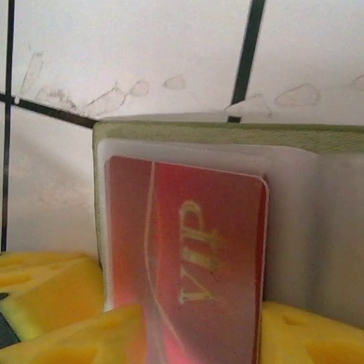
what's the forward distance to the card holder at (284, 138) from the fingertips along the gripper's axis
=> About 1.9 cm.
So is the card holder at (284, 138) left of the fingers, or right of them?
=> For the card holder at (284, 138), it's right.
